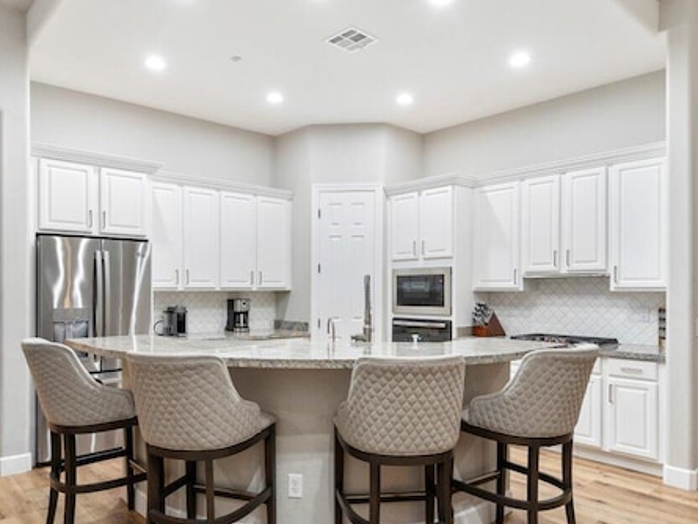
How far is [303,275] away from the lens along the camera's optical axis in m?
6.08

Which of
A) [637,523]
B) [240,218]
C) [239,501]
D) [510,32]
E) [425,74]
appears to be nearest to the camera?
[239,501]

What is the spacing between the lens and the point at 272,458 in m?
2.56

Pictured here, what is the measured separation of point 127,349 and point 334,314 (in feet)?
11.2

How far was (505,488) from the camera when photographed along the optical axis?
3.08 m

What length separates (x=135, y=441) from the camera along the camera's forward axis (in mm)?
3088

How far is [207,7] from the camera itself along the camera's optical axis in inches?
137

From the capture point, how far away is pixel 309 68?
14.8ft

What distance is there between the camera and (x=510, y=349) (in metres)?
2.84

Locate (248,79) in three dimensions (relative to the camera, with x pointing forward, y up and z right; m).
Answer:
(4.73, 1.58, -0.87)

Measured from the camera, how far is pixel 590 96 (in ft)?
17.0

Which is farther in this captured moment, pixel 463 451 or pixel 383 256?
pixel 383 256

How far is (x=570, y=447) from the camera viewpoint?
8.71 ft

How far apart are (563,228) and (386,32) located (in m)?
2.30

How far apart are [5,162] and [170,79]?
1546 millimetres

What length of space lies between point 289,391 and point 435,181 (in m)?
3.34

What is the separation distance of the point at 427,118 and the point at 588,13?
2.36 meters

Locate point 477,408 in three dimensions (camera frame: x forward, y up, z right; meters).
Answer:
(2.64, -0.71, 0.61)

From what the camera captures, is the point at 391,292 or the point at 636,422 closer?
the point at 636,422

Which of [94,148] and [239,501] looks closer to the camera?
[239,501]

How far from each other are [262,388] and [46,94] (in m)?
3.78

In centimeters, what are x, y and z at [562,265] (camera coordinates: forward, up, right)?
(490, -4, 185)

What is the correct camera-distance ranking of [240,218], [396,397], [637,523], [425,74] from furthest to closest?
[240,218]
[425,74]
[637,523]
[396,397]
